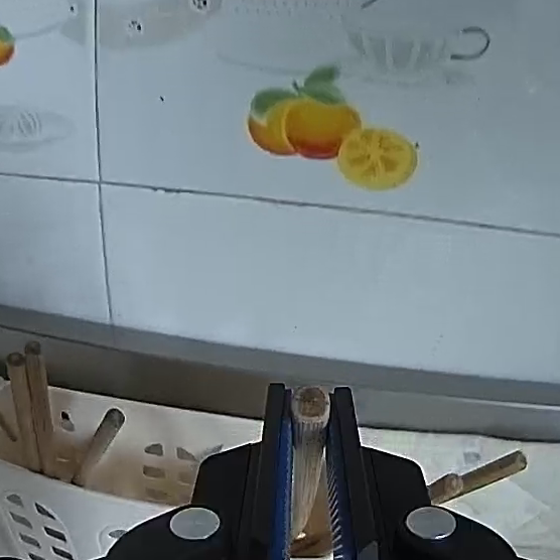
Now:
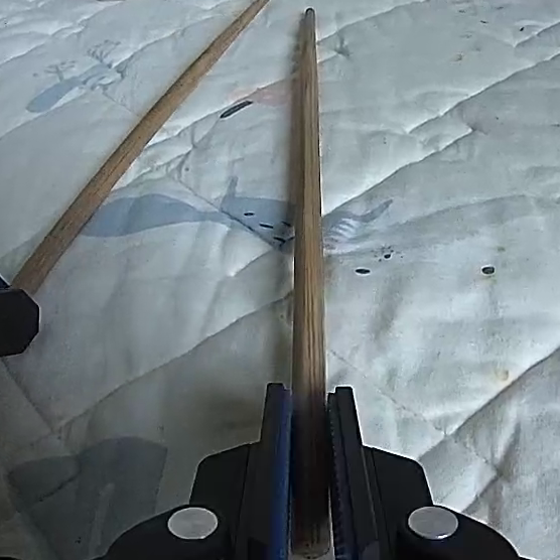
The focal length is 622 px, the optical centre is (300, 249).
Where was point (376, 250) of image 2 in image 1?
out of view
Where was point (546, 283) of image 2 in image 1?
out of view
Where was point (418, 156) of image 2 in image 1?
out of view
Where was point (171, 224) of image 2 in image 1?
out of view
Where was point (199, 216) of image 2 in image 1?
out of view
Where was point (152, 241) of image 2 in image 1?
out of view
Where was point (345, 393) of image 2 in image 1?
out of view
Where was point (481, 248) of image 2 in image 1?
out of view
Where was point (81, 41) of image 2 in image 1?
out of view
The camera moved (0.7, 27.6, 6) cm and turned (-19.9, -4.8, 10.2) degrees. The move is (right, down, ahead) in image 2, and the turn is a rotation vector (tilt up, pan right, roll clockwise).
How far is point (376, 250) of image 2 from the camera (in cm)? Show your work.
In image 1: out of view, so can't triangulate
Depth: about 16.7 cm
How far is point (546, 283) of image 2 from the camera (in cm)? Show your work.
In image 1: out of view, so can't triangulate
Depth: about 15.0 cm
